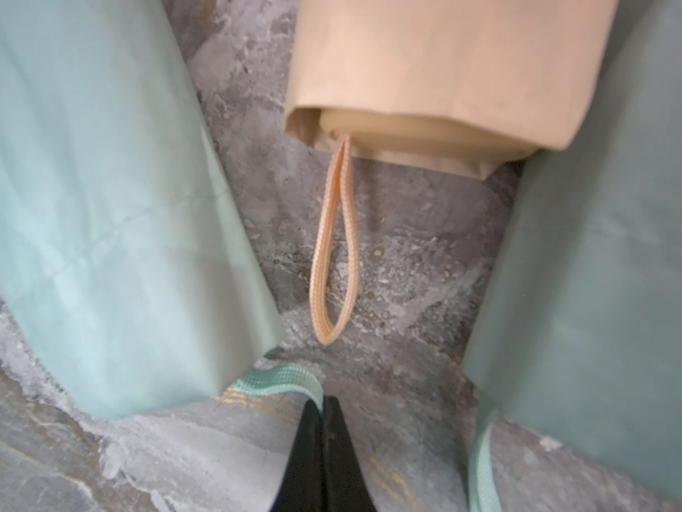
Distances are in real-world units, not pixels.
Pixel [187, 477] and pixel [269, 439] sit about 1.4in from each other.
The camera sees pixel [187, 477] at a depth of 4.2in.
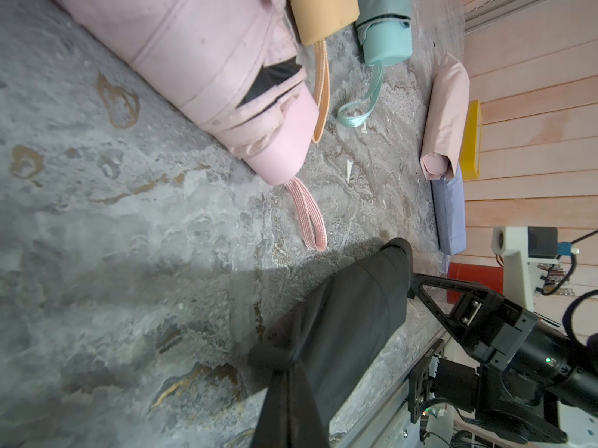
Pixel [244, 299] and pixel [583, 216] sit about 30.6in from each other.
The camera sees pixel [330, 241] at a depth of 7.7in.
